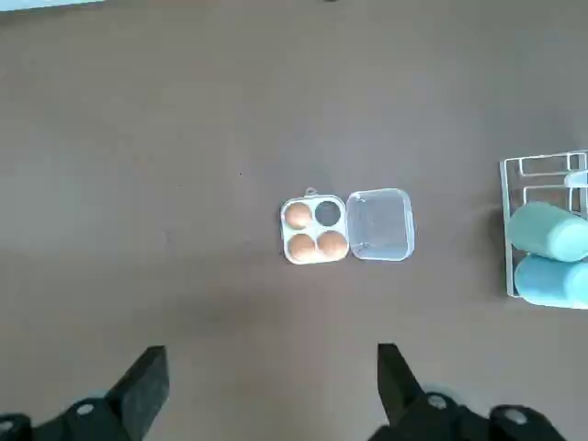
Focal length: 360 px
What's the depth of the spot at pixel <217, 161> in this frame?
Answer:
591 mm
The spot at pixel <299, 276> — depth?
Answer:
599 mm
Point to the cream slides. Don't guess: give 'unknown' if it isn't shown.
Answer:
unknown
